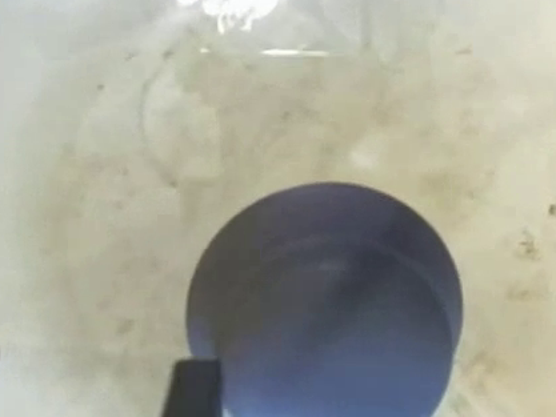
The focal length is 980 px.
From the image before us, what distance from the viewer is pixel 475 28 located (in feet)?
1.02

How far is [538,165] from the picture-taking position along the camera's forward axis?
1.048 ft

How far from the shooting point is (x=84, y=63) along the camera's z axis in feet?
1.01

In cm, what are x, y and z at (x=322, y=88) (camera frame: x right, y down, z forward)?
(1.4, -3.9, 32.4)

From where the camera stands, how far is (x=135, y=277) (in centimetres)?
33.3

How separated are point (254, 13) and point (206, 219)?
6.9cm

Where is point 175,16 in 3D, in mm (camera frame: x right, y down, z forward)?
(-32, -59, 311)

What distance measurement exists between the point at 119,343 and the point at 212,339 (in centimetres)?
12.2

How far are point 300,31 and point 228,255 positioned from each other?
0.379 feet

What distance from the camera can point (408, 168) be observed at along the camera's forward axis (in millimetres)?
330

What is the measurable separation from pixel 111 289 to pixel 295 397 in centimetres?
13.6

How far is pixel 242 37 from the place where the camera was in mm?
319

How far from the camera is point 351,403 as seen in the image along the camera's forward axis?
0.686 ft

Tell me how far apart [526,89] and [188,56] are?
0.11 m

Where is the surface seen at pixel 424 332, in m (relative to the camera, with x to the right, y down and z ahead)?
(0.032, 0.027, 0.212)

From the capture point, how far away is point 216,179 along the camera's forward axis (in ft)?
1.08

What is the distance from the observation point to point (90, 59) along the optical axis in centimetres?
30.9
